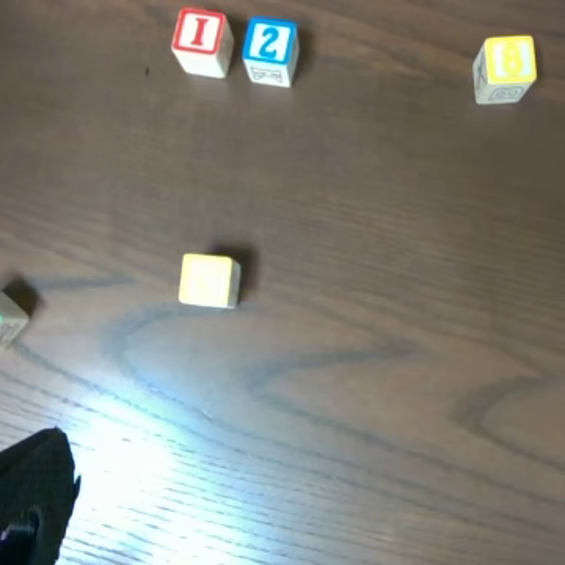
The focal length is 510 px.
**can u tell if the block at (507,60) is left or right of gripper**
right

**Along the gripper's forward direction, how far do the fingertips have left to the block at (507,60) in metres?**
0.271 m

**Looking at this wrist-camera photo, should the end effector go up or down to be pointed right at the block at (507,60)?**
up

